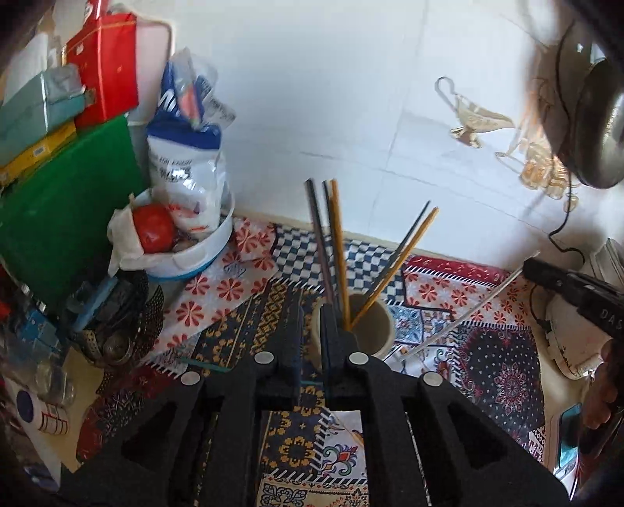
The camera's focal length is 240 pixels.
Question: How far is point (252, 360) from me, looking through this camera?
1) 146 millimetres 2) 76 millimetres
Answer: 2) 76 millimetres

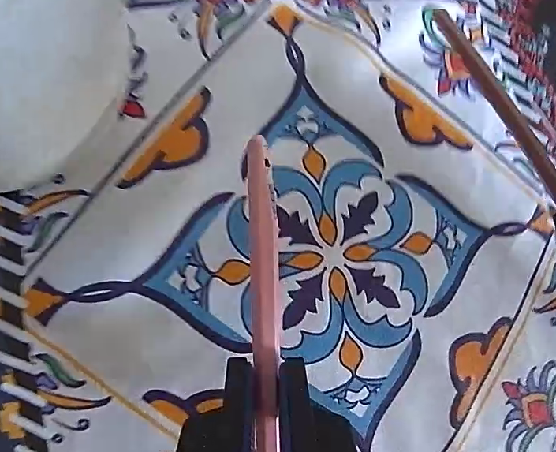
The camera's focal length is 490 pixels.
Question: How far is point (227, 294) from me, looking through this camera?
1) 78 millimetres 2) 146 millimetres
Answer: 2) 146 millimetres

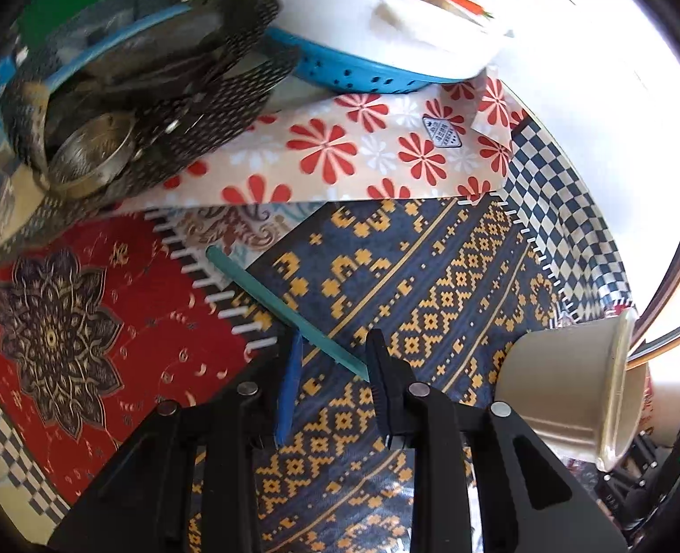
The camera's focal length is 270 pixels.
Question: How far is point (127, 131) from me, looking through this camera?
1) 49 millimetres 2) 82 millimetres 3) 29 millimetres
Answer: 2) 82 millimetres

